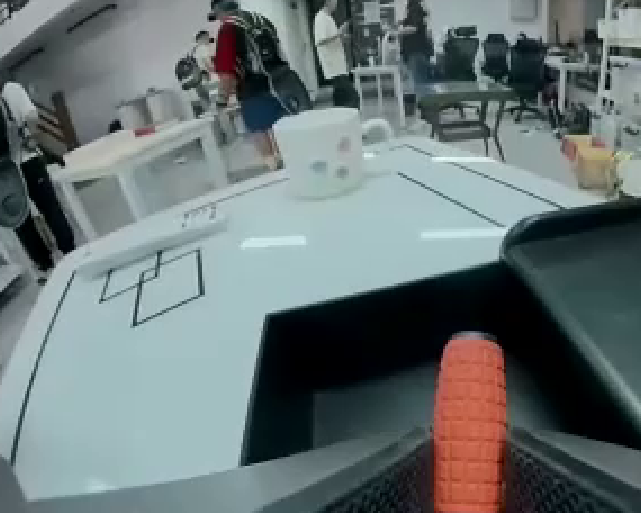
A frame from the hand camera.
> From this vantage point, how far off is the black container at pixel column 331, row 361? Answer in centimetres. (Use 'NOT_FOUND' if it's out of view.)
17.9 cm
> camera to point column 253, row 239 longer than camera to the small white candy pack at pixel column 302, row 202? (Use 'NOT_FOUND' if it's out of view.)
NOT_FOUND
